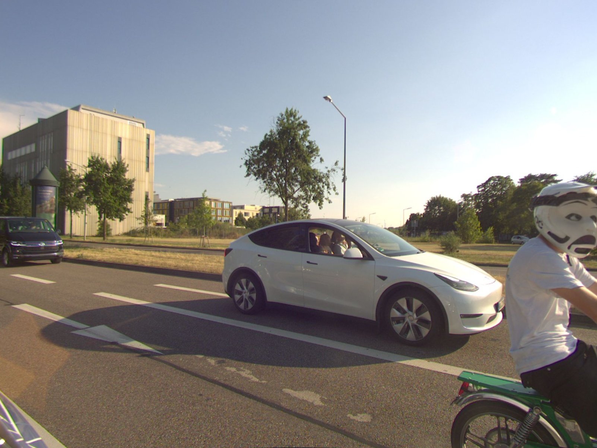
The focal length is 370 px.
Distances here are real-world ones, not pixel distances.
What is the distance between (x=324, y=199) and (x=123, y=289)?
19.9 metres

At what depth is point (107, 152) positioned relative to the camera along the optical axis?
7611cm

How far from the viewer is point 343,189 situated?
2600cm

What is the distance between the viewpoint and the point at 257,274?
6.00m

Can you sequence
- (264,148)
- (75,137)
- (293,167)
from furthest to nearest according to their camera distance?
(75,137), (293,167), (264,148)

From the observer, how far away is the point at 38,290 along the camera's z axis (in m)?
9.19

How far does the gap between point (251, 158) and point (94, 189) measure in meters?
26.6

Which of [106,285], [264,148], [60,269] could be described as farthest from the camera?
[264,148]

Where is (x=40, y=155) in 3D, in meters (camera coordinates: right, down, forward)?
(-53.76, -13.81, 77.66)

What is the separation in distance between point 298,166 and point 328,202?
13.9ft

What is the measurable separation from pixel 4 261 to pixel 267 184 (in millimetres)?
17945

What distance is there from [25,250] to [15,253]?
0.35 meters

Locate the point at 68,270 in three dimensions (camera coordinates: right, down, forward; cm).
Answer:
(-827, 163, 1344)

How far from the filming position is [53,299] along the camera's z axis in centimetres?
783

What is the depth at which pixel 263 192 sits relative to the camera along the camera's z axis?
31544 millimetres

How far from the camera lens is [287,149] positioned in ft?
88.3

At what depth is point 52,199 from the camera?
24.4 metres

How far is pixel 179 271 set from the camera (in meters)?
11.6

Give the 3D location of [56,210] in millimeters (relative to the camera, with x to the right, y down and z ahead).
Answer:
(-16084, -887, 24742)

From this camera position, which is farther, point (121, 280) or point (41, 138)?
point (41, 138)

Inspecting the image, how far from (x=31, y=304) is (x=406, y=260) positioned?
23.5 ft

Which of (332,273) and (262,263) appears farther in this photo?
(262,263)

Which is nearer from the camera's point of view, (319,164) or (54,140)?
(319,164)
